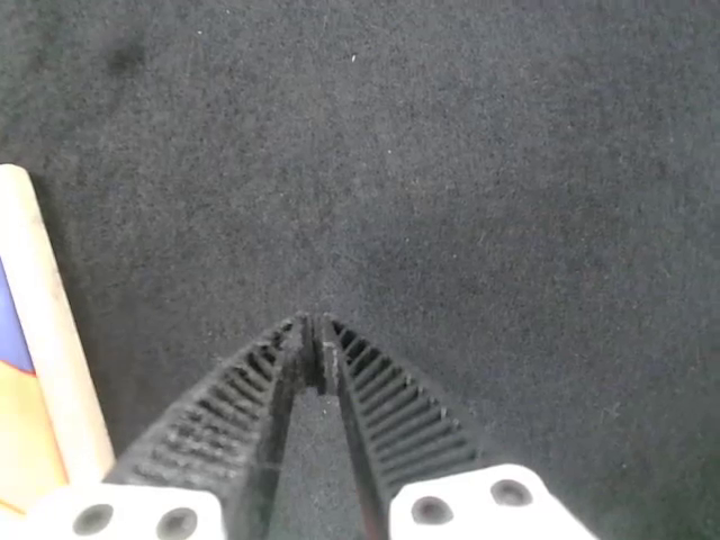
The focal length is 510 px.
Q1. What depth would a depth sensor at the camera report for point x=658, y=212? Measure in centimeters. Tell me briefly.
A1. 14.9 centimetres from the camera.

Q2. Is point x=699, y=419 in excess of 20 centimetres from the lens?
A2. No.

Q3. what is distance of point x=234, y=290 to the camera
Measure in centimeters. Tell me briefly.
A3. Depth: 15.2 centimetres.

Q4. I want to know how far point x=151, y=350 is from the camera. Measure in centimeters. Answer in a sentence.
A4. Point x=151, y=350 sits about 15.3 centimetres away.

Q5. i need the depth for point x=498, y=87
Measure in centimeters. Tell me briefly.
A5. Close to 15.1 centimetres.

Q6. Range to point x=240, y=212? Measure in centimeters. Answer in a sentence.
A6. The camera is 15.3 centimetres from point x=240, y=212.

